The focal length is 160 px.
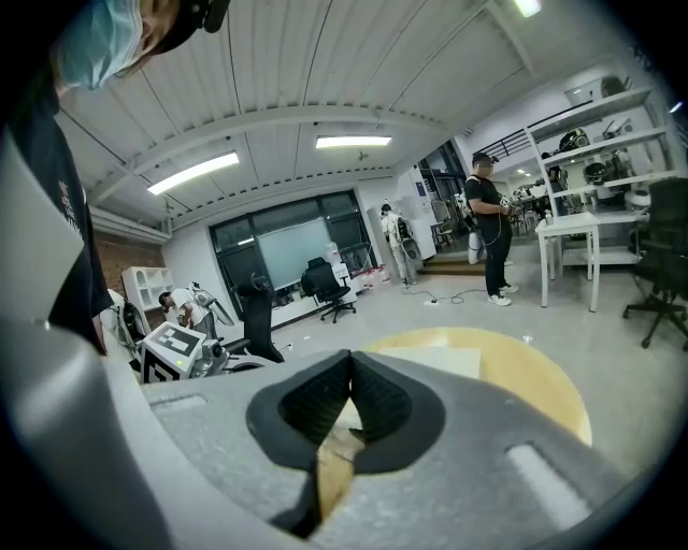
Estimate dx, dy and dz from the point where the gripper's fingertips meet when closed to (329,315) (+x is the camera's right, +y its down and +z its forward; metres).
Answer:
(-0.337, 0.848, 3.086)

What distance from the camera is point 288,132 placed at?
1847 mm

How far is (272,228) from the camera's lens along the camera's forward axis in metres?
3.529

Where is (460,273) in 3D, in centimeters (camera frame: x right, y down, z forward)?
(216.8, 5.8, 274.4)

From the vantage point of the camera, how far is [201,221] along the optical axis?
2.788m

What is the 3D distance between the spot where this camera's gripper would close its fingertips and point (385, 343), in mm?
467

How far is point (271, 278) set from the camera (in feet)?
11.542

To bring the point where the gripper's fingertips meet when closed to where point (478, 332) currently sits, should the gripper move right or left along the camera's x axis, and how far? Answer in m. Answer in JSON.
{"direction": "right", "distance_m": 0.379}

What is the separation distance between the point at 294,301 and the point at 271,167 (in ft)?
9.123

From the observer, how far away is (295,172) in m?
2.986

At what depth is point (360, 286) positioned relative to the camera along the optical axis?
3.634 meters

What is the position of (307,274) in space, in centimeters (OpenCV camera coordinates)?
(-74.3, 7.8, 308.5)

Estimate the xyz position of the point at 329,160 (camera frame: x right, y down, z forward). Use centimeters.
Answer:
(-34.7, -222.0, 292.8)

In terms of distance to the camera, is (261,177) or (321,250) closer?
(261,177)

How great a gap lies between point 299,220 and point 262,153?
1.784 metres

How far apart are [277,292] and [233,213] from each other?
205.0 cm

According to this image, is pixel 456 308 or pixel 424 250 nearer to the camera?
pixel 456 308

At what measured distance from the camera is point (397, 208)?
3.635 metres

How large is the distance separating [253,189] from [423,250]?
4157 millimetres

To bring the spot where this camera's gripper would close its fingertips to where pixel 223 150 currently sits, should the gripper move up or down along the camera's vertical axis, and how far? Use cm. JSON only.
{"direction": "up", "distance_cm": 172.2}

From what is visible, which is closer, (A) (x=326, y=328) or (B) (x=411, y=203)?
(A) (x=326, y=328)

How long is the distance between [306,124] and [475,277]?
11.697 feet

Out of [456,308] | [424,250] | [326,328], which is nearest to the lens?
[456,308]

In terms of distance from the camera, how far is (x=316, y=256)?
382.1cm

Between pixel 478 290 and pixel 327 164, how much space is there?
3580mm

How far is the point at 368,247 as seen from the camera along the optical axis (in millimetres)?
4125

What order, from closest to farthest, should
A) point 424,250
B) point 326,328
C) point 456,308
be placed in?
point 456,308 → point 326,328 → point 424,250
